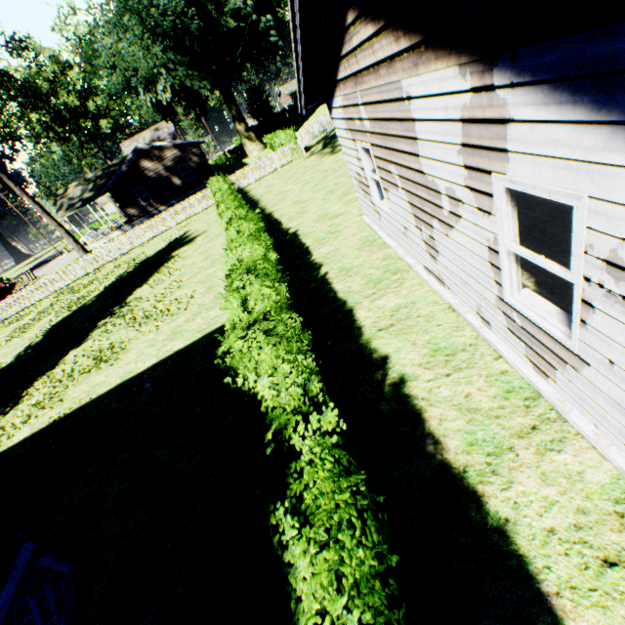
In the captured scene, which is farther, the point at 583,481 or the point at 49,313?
the point at 49,313

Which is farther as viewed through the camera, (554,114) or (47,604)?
(47,604)

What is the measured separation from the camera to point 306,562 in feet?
6.69

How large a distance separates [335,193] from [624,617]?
46.5 feet

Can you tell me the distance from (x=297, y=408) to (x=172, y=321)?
8.71 metres

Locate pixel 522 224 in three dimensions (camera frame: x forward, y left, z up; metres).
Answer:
(6.51, -4.39, 1.84)

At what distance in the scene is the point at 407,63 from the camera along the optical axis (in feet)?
11.8

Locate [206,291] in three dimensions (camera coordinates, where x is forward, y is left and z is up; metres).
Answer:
(11.49, 3.90, 0.77)

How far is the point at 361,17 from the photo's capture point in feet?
13.7

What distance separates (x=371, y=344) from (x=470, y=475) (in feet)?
8.80

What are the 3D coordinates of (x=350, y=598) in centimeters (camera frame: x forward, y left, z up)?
(193, -23, -176)

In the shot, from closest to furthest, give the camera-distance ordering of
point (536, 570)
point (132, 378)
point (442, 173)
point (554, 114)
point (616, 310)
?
1. point (554, 114)
2. point (616, 310)
3. point (536, 570)
4. point (442, 173)
5. point (132, 378)

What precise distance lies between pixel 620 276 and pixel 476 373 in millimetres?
2567

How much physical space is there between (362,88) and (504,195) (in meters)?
3.66

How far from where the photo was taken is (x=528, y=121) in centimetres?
234

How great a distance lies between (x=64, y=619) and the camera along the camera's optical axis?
13.5 ft

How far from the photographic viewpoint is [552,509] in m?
3.04

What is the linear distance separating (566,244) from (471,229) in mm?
3020

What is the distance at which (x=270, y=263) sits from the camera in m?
6.52

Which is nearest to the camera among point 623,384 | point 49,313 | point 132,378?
point 623,384

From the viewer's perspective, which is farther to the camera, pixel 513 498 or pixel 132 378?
pixel 132 378

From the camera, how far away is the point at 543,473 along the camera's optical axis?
129 inches

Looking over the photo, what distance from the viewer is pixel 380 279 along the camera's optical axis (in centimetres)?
733
